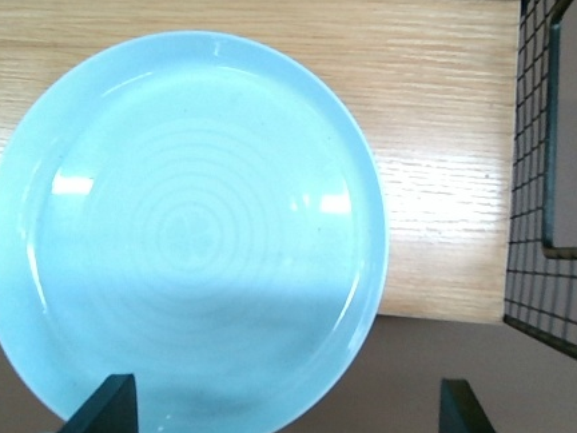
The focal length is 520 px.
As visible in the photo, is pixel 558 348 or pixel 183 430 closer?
pixel 558 348

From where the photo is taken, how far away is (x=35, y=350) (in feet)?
0.79

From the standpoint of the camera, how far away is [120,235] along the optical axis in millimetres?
252

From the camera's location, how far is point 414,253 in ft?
0.76

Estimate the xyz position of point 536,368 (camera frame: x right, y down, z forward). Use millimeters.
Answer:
(179, 110, 363)

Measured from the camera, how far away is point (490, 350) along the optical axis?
0.37m

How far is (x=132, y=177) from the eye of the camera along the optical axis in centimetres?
25.3

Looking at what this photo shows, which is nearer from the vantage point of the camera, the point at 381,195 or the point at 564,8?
the point at 564,8

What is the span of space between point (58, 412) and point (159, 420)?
4.2 centimetres

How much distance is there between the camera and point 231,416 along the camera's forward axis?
0.23 m

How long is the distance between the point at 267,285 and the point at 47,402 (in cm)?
10.4

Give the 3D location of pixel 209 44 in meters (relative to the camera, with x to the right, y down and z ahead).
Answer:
(-0.036, -0.079, 0.239)

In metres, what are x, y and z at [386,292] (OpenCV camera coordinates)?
(0.044, 0.034, 0.232)

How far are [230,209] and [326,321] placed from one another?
0.224 feet

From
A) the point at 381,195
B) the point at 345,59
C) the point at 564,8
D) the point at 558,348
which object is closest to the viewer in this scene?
the point at 558,348

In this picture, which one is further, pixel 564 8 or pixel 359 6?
pixel 359 6

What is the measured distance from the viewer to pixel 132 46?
23.8cm

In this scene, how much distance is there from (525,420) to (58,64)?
37.6 centimetres

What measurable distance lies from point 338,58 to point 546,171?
11.0 centimetres

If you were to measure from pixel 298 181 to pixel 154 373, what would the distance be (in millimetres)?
110

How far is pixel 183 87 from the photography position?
25.1cm

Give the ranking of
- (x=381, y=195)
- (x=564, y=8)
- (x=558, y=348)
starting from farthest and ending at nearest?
(x=381, y=195) → (x=564, y=8) → (x=558, y=348)

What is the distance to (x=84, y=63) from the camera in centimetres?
24.0
